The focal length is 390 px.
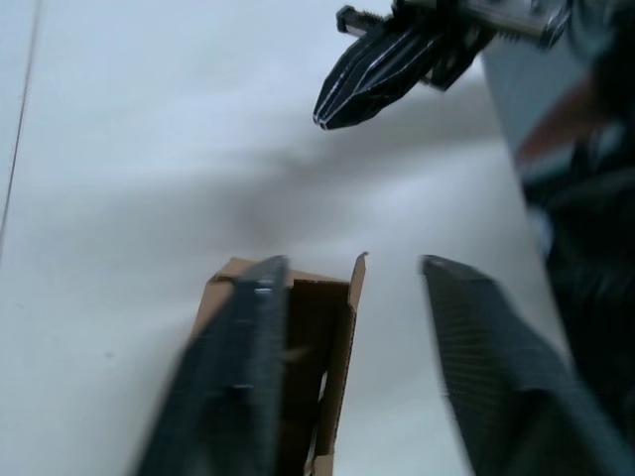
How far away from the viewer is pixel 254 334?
0.065 m

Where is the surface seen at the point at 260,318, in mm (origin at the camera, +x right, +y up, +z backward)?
(-10, -14, -68)

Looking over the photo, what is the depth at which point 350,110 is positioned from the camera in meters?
0.175

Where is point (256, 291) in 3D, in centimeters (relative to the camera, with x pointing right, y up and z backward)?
(-1.2, -1.0, -7.5)

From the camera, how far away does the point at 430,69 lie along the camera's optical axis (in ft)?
0.636

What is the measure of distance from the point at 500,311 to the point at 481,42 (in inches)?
6.92

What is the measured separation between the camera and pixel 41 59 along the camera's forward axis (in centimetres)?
28.5

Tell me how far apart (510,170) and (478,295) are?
341 mm

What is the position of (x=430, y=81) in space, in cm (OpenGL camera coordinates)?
(5.9, 8.2, -20.5)

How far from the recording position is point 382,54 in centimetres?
17.7

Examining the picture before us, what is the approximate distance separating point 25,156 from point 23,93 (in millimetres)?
50

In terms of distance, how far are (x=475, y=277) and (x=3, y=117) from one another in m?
0.327

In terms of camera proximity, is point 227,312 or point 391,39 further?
point 391,39

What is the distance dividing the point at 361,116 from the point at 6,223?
238 millimetres

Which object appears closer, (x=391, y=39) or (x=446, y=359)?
(x=446, y=359)

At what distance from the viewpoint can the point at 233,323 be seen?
6.8cm

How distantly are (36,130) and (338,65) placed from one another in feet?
0.741

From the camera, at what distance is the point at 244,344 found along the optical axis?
63 mm

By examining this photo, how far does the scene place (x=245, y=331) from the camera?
6.6cm

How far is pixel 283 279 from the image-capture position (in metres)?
0.085
